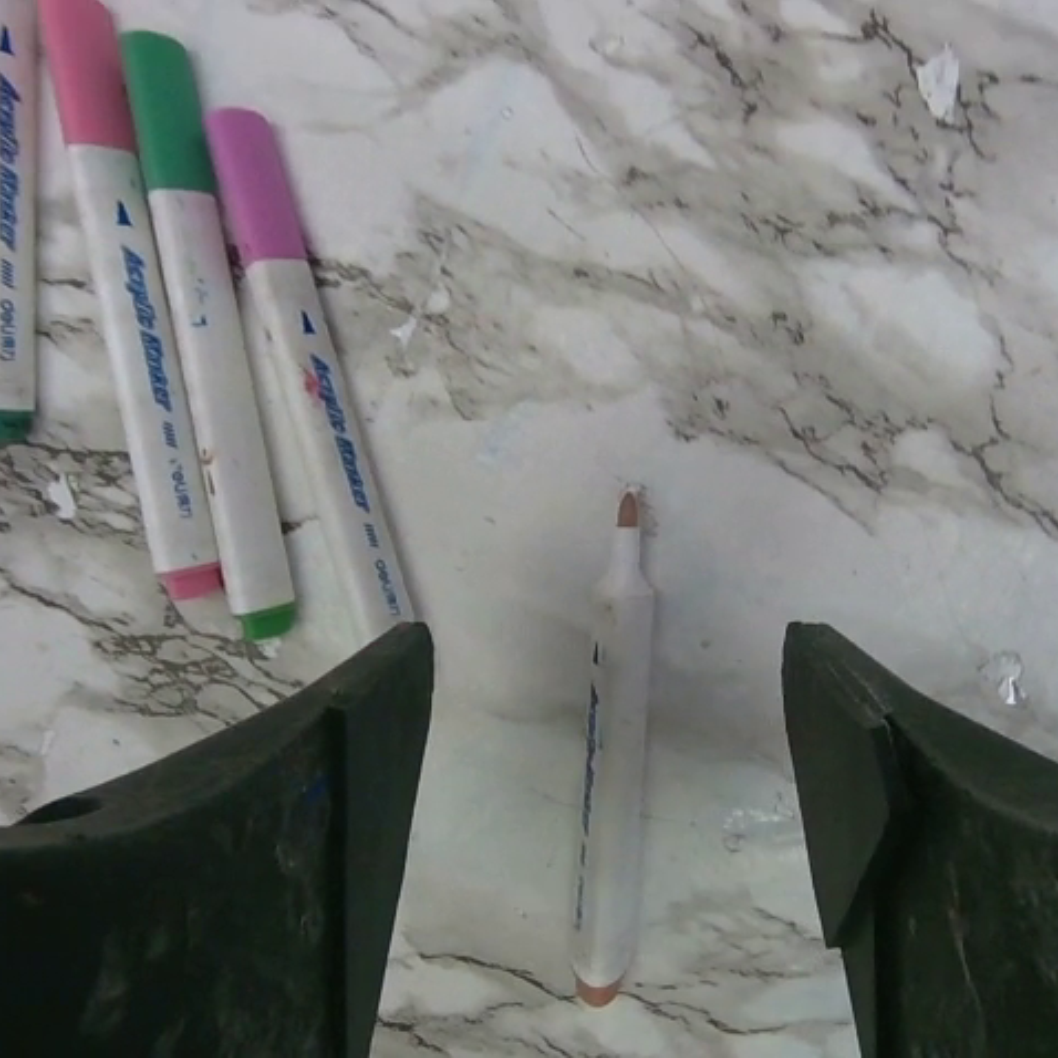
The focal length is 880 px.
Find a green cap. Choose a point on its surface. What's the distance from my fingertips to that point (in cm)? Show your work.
Where the fingertips would meet: at (608, 638), depth ~ 14.9 cm
Green cap: at (160, 74), depth ~ 17.0 cm
Forward = object depth - fingertip depth = 17.0 - 14.9 = 2.1 cm
Right of the fingertips ~ -9.0 cm
Down from the fingertips ~ -10.8 cm
Distance = sqrt(forward**2 + right**2 + down**2) = sqrt(2.1**2 + (-9.0)**2 + (-10.8)**2) = 14.2 cm
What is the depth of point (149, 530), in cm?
18.0
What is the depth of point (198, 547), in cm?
18.3
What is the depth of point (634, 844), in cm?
19.2
